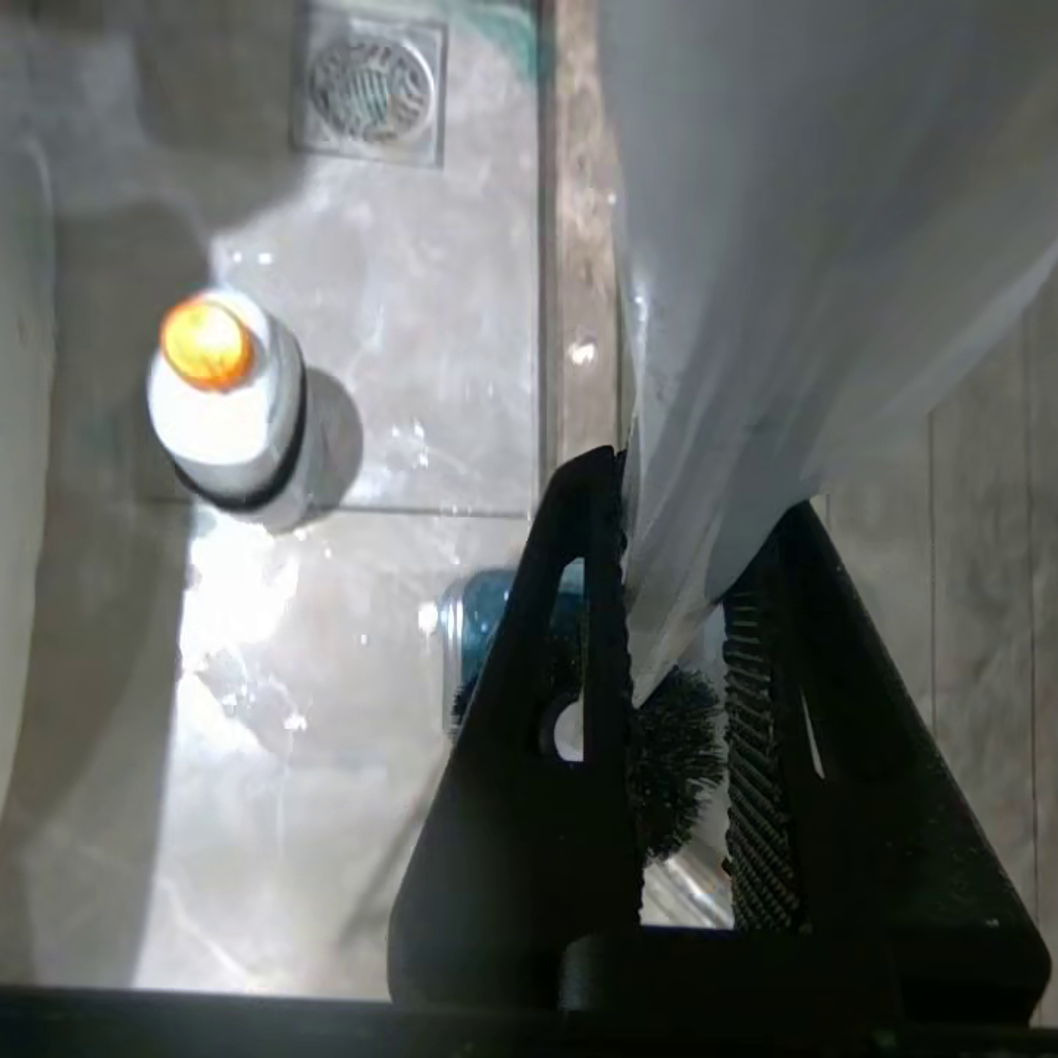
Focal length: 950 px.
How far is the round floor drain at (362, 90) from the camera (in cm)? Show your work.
Actual size ~ 8.4 cm
Edges: (307, 90), (432, 90)
Size in pixels = 432 - 307 = 125 px
Distance = focal length * actual size / size in pixels = 950 * 8.4 / 125 = 63.8 cm
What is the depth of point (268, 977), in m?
0.576
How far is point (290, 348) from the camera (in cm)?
40.8
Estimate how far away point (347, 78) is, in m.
0.644
